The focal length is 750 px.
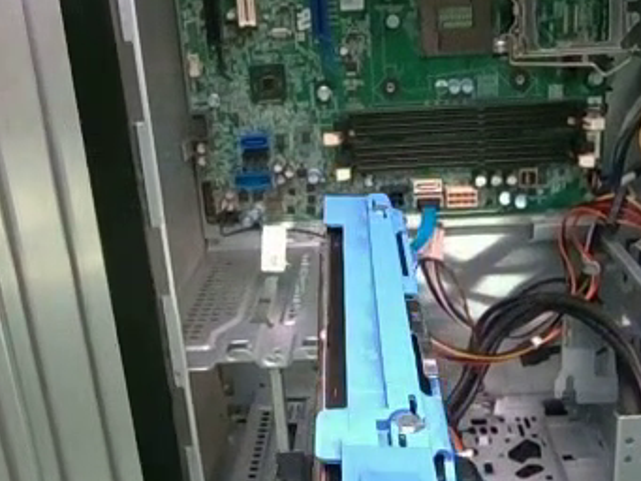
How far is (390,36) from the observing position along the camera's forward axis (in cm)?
41.9

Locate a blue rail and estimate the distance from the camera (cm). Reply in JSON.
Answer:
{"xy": [378, 365], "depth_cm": 16.5}

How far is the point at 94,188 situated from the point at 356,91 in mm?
187

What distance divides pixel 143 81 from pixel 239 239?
200 millimetres

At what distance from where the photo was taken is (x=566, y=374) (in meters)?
0.44

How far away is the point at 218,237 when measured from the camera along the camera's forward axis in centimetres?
47.7

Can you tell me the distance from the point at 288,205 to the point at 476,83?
134mm

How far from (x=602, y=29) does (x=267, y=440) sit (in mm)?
317

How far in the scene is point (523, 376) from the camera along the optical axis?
0.51 m

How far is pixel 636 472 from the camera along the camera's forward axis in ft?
1.12

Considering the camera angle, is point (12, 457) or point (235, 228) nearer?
point (235, 228)

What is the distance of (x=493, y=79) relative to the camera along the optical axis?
0.42 metres

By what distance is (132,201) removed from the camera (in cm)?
29.9

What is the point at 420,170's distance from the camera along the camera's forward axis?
0.44m

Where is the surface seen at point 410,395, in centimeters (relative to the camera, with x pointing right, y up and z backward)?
(1.8, -3.1, -15.3)

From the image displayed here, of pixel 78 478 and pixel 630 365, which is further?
pixel 78 478

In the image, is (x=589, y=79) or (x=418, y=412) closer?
(x=418, y=412)

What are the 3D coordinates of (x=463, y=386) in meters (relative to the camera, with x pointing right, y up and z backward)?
(0.083, -0.085, -0.438)
